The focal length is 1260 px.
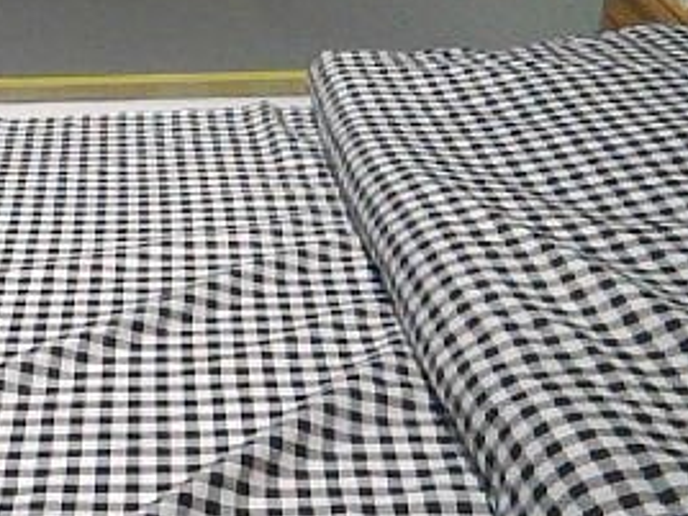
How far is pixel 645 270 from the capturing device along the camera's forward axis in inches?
38.51

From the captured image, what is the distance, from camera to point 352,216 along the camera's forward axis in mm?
1194

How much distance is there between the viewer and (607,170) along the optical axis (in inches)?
45.03

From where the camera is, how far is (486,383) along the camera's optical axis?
2.826 feet

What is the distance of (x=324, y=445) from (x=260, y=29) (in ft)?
8.975

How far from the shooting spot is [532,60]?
4.578 ft

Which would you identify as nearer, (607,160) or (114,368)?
(114,368)

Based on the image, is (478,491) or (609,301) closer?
(478,491)

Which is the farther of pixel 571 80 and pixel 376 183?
pixel 571 80

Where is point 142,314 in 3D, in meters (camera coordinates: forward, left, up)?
(1.043, 0.168, -0.048)

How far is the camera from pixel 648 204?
1.083m

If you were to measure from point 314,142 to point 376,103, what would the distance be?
11.4cm

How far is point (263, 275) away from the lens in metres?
1.111

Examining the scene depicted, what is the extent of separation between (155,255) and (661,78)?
54.2cm

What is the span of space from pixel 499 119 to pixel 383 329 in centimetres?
32.3

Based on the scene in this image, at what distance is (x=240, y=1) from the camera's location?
372.4 cm

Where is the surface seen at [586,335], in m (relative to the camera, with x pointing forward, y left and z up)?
(0.889, -0.165, -0.054)

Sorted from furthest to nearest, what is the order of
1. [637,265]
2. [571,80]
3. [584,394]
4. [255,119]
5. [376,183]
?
[255,119] → [571,80] → [376,183] → [637,265] → [584,394]

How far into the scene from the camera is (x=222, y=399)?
93.7 cm

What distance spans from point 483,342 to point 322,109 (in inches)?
21.12

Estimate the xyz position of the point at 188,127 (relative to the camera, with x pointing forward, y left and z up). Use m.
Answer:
(1.430, 0.176, 0.149)

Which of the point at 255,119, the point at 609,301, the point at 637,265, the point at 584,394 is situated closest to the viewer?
the point at 584,394

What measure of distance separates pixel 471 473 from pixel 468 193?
0.302 metres
